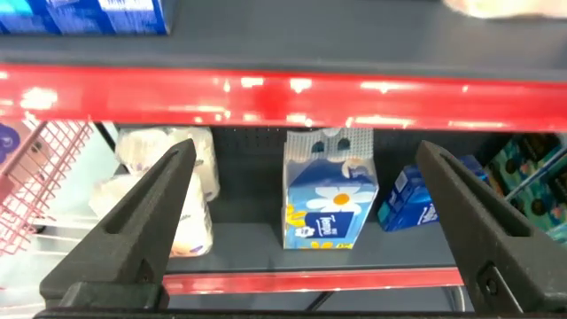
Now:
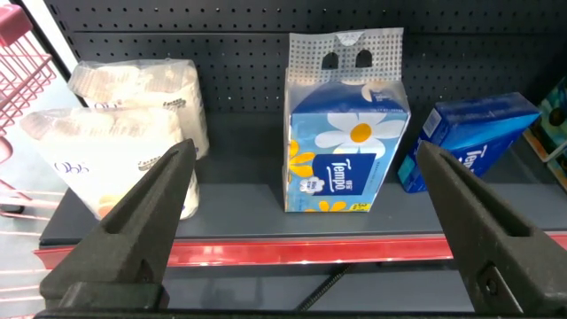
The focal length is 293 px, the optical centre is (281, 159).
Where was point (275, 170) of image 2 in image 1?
[275, 210]
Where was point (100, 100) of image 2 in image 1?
[137, 163]
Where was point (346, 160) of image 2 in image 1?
[331, 216]
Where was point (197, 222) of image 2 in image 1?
[212, 258]
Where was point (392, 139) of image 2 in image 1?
[366, 202]
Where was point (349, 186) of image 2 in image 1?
[334, 232]
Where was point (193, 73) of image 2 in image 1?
[210, 138]
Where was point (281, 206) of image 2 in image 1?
[280, 244]
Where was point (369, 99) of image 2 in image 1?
[347, 175]
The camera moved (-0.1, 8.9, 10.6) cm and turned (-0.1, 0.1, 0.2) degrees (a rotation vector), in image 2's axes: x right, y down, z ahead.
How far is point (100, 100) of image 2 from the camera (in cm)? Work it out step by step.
Match in image 1: (137, 163)
Lens distortion: small
Without the rotation = (137, 163) rotated by (0.1, -0.1, -0.2) degrees = (136, 163)
Shift in y = 163 − 100 = 63 px
Pixels from centre = 163 − 159 = 4 px
Depth = (focal length × move down − pixels from centre × move ahead) / shift = (293 × 8.9 − 4 × 10.6) / 63 = (2607.7 − 42.4) / 63 = 2565.3 / 63 = 40.7 cm
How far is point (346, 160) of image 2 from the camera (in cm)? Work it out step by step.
Match in image 1: (331, 216)
Lens distortion: small
Without the rotation = (331, 216) rotated by (0.1, -0.1, -0.2) degrees = (331, 215)
Shift in y = 215 − 160 = 55 px
Pixels from centre = 215 − 159 = 56 px
Depth = (focal length × move down − pixels from centre × move ahead) / shift = (293 × 8.9 − 56 × 10.6) / 55 = (2607.7 − 593.6) / 55 = 2014.1 / 55 = 36.6 cm
